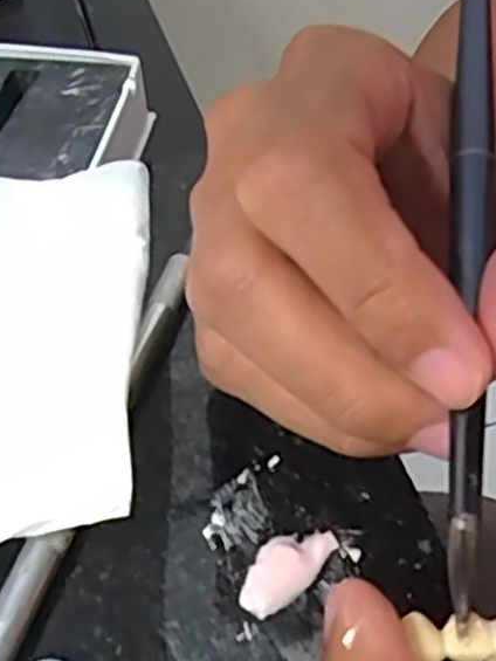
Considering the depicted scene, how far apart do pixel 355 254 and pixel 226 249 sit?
0.02 metres

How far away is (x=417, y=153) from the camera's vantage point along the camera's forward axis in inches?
6.35

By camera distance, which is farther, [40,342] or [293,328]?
[40,342]

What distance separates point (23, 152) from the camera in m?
0.23

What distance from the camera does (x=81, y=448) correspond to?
0.490ft

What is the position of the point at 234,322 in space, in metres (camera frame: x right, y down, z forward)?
(-0.002, -0.002, 0.137)

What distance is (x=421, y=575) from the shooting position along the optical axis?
0.17m

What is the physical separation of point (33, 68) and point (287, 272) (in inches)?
6.72

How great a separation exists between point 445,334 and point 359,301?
0.01m

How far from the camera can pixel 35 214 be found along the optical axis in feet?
0.64

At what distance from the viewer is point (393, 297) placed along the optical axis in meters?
0.13

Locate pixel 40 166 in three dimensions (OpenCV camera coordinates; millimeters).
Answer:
(-57, -45, 227)

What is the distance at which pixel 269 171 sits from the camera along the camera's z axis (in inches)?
4.95

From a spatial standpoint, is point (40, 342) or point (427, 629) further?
point (40, 342)

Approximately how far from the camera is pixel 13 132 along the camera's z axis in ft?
0.79

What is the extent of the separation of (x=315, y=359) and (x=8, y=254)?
3.50 inches

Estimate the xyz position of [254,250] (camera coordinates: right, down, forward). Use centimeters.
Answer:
(0.1, -1.3, 13.6)

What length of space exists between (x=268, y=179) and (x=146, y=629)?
91mm

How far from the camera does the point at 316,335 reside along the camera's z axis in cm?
13.4
